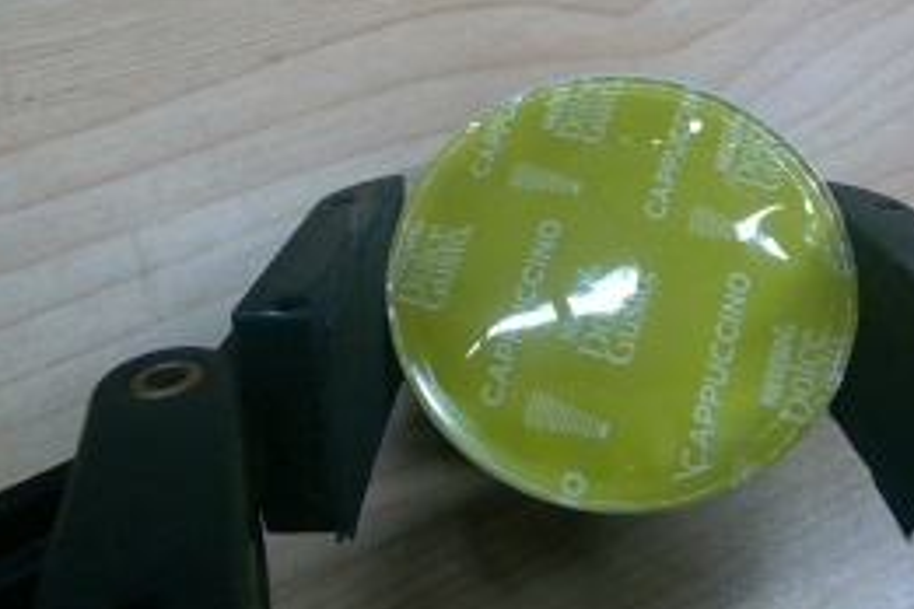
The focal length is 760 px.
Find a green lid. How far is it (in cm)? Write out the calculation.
Position in the image: (621, 278)
Endpoints: (390, 294), (852, 294)
Size in the image = 852 - 390 = 462 px
Real size ≈ 4.7 cm
Depth = focal length × real size / size in the image = 760 × 4.7 / 462 = 7.7 cm
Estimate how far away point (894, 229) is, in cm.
8.3
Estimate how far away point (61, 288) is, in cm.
12.0
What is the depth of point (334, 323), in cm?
7.0
